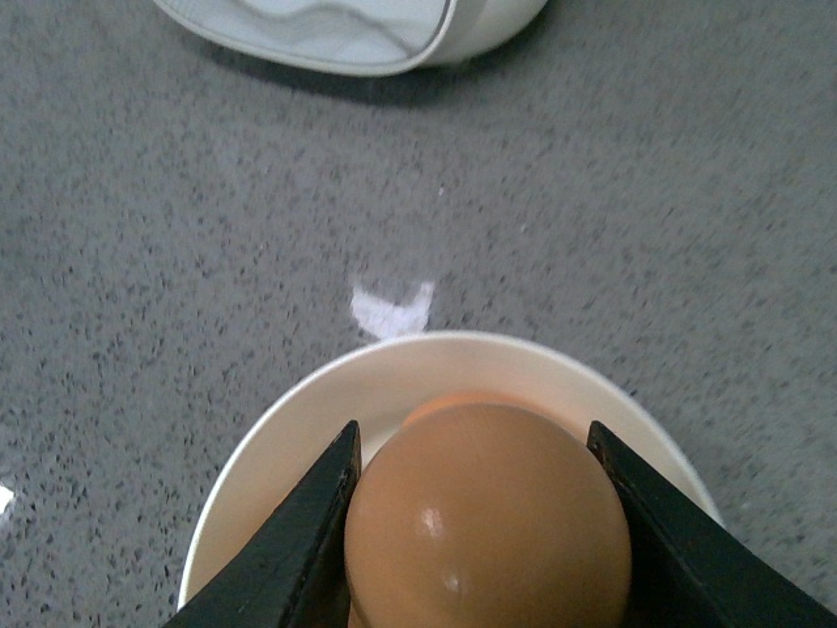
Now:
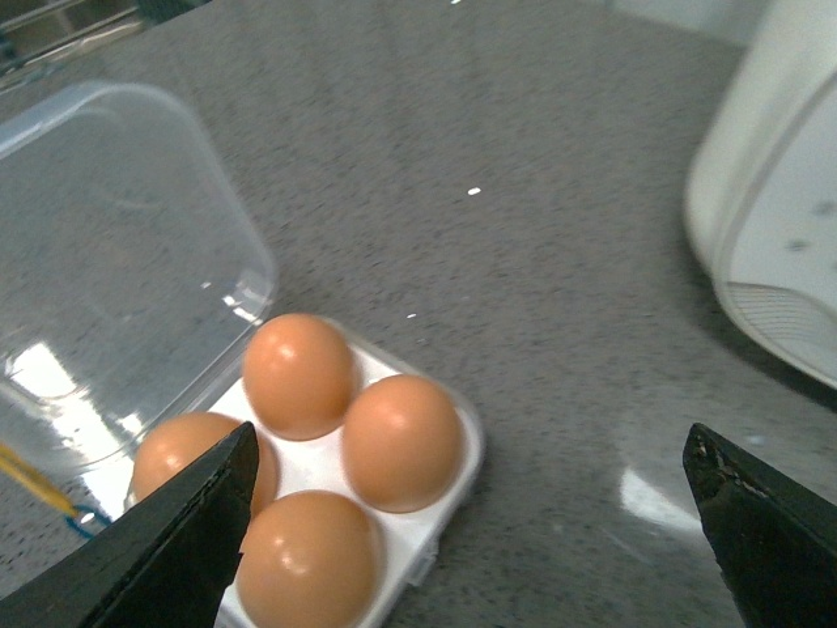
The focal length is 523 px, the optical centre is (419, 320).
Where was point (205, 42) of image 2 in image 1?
out of view
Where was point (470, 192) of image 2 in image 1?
out of view
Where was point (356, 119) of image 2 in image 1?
out of view
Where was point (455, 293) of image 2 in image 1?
out of view
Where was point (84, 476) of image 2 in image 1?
out of view
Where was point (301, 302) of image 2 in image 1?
out of view
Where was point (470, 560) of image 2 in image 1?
out of view
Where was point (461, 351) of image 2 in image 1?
out of view
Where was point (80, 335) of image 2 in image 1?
out of view
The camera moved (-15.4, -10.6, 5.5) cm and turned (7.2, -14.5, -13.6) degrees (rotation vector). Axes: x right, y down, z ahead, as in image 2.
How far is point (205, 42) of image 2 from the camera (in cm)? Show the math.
Match in image 1: out of view, so can't triangulate
Depth ≈ 46.9 cm
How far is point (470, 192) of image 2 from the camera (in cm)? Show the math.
Match in image 1: out of view, so can't triangulate
Depth ≈ 30.4 cm
